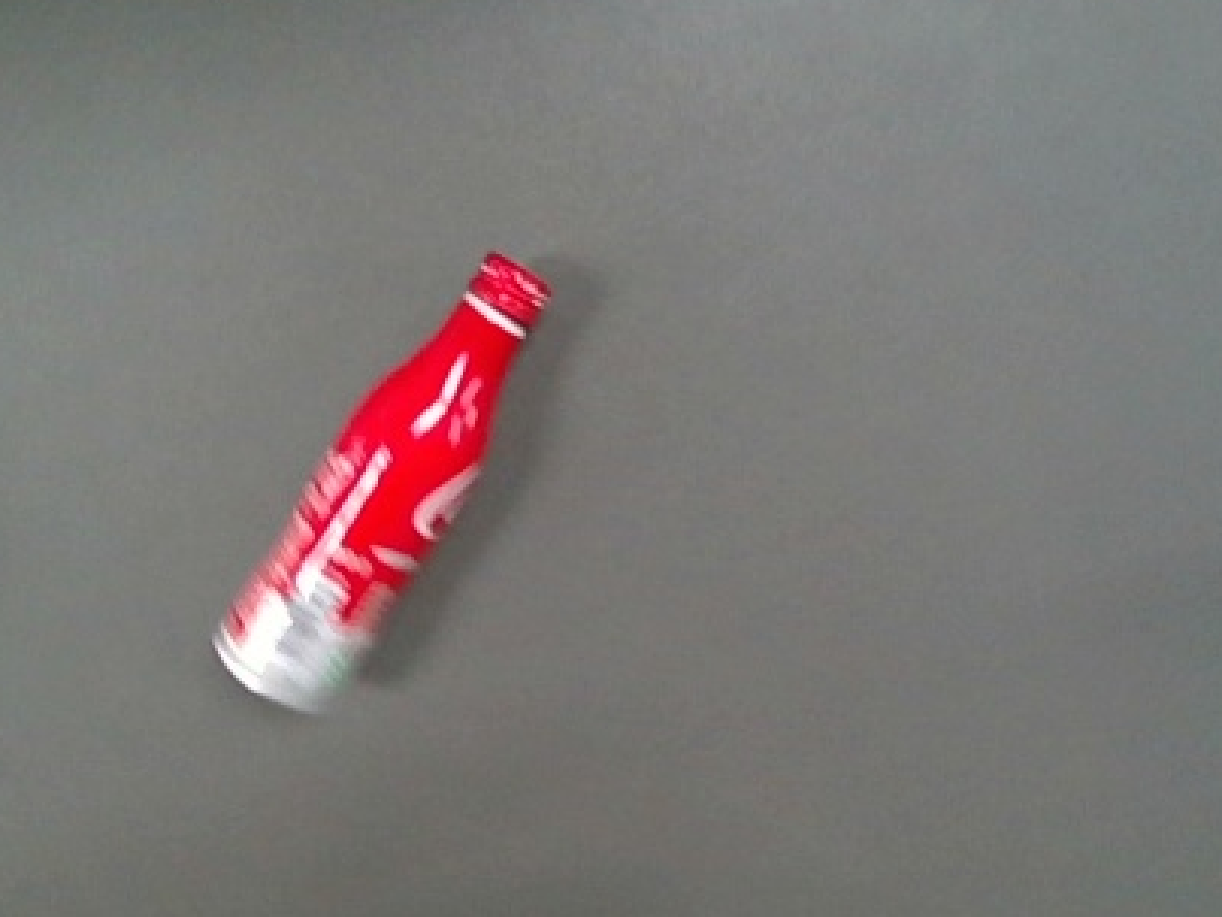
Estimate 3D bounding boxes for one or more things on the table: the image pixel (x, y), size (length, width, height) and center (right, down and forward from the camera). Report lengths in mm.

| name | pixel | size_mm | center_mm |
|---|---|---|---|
| red bottle | [412, 452] | [185, 50, 49] | [-81, 11, 443] |

